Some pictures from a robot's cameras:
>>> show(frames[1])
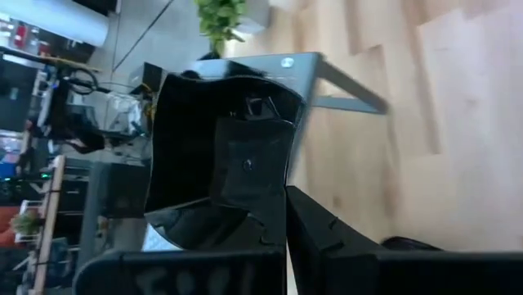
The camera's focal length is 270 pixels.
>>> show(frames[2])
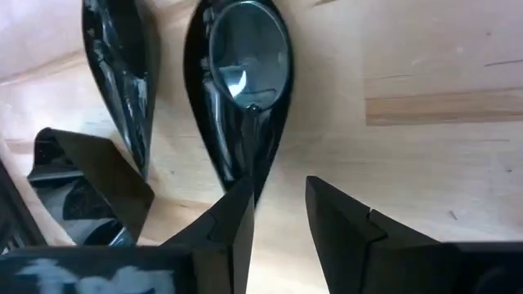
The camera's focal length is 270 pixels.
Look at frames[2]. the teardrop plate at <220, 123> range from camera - 0.4 feet
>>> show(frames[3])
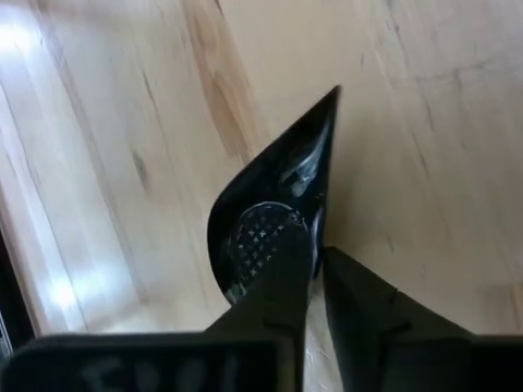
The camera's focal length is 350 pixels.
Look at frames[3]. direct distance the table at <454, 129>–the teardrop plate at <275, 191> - 0.2 feet
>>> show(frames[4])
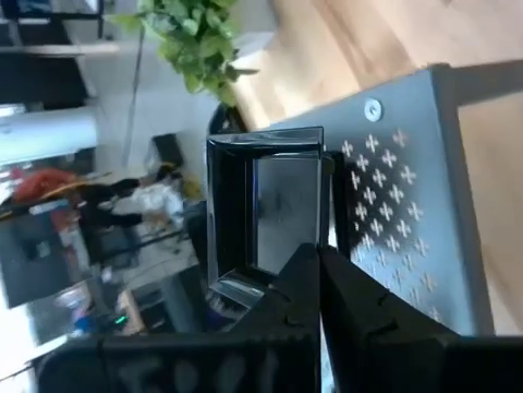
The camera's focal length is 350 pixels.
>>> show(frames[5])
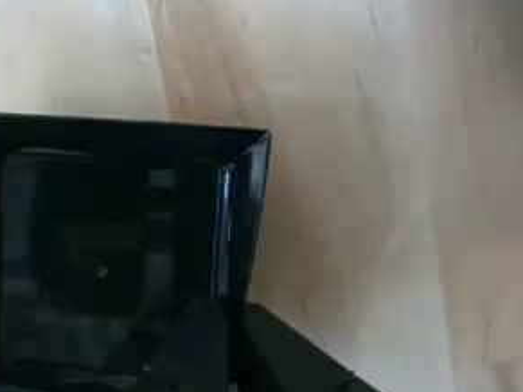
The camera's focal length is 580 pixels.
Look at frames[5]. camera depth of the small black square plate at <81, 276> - 0.4 feet
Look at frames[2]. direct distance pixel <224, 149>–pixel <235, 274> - 0.2 feet
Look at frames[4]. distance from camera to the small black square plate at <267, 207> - 0.5 feet
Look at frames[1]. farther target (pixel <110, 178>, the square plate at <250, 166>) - pixel <110, 178>
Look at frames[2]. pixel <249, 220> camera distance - 0.3 feet
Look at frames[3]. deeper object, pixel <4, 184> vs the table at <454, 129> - pixel <4, 184>
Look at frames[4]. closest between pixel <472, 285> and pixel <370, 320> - pixel <370, 320>
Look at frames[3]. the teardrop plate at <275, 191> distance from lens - 0.3 feet
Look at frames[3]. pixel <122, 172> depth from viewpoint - 0.7 feet
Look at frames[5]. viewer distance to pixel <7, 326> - 0.4 feet
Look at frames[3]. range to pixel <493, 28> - 0.3 feet
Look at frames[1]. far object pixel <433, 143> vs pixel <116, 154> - pixel <116, 154>
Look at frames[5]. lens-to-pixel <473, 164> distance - 0.5 feet
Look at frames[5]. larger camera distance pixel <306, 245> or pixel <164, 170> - pixel <306, 245>
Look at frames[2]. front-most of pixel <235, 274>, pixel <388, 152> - pixel <235, 274>
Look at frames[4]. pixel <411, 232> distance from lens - 0.5 feet
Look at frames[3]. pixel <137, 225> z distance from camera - 0.7 feet
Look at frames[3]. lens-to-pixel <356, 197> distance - 0.4 feet
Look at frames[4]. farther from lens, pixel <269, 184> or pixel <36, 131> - pixel <36, 131>
